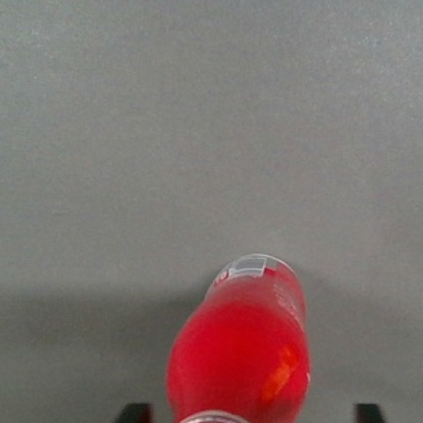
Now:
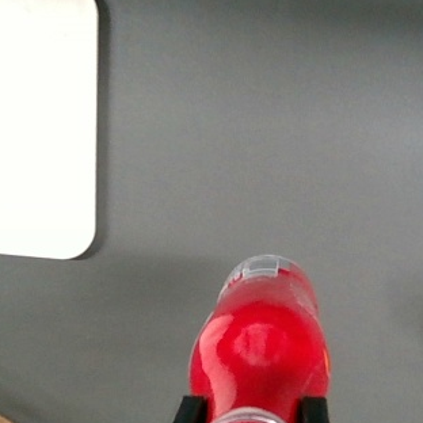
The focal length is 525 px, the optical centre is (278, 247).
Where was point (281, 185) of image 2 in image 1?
out of view
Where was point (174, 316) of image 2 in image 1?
out of view
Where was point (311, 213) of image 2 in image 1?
[226, 44]
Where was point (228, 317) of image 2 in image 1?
moved
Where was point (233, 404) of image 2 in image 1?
moved
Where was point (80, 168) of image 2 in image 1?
out of view
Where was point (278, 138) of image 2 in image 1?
out of view
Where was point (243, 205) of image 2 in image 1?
[98, 36]
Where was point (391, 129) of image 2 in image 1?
out of view
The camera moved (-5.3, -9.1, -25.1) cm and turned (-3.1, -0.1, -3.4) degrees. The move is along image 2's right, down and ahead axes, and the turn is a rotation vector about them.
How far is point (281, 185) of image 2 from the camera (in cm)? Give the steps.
In image 1: out of view, so can't triangulate
Depth by eye ≈ 51.7 cm
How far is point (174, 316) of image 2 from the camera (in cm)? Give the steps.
In image 1: out of view, so can't triangulate
Depth by eye ≈ 54.3 cm
